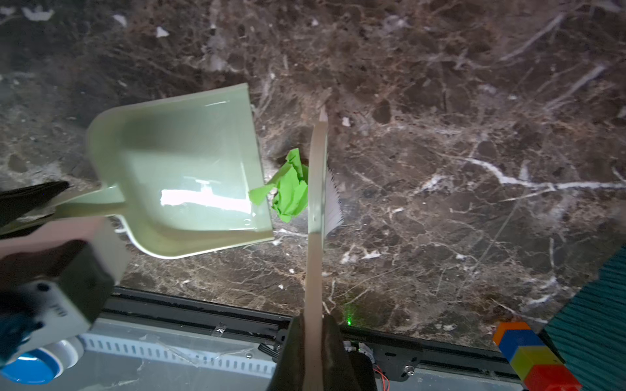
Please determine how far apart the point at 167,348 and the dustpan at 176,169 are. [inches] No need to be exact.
Looks like 10 inches.
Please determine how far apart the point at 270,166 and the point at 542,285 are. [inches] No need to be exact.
Looks like 13 inches.
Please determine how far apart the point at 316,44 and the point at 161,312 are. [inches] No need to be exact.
Looks like 13 inches.
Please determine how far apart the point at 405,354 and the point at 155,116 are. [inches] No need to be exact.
Looks like 15 inches.
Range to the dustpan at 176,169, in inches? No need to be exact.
8 inches.
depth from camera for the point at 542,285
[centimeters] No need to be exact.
The camera is 25 centimeters from the point at 542,285.
